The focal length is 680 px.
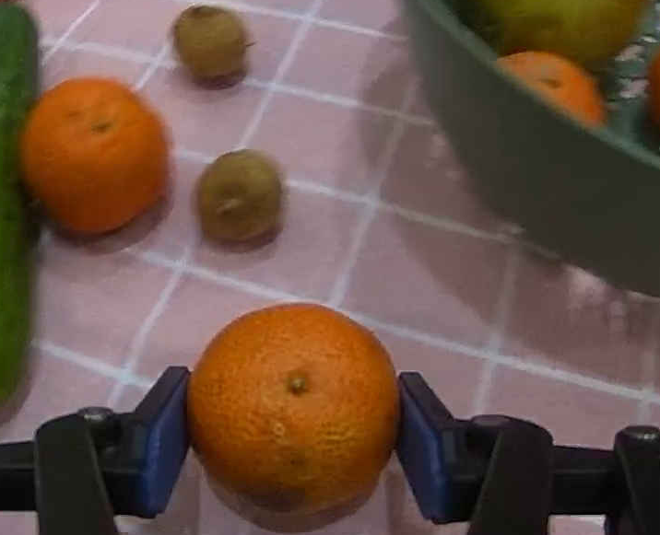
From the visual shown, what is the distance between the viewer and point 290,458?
0.390ft

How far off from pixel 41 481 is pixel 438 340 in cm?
13.3

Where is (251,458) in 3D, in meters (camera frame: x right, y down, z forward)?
(-0.014, 0.034, 0.120)

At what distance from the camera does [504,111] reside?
146 mm

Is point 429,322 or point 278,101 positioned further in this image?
point 278,101

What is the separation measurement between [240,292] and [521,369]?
0.084 m

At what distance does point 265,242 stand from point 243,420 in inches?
3.76

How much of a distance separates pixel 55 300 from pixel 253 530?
0.301 feet

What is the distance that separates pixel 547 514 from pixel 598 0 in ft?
0.585

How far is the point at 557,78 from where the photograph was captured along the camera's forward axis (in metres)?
0.193

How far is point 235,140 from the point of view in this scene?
23.0 cm

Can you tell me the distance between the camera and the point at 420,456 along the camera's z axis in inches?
4.40

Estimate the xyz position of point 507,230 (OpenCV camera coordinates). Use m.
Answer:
(0.055, -0.011, 0.211)

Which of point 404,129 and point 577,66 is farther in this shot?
point 404,129

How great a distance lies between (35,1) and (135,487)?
0.841 ft

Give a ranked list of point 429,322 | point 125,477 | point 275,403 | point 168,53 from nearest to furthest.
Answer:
point 125,477
point 275,403
point 429,322
point 168,53

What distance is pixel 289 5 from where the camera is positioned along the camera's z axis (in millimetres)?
266

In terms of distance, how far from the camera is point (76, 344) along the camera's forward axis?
0.632 feet

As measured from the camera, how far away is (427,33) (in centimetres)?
15.7

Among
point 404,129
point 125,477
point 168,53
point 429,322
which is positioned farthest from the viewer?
point 168,53

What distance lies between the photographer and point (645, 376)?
0.186 m

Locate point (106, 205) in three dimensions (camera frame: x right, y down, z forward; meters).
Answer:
(-0.064, -0.017, 0.191)

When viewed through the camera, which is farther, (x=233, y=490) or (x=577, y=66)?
(x=577, y=66)
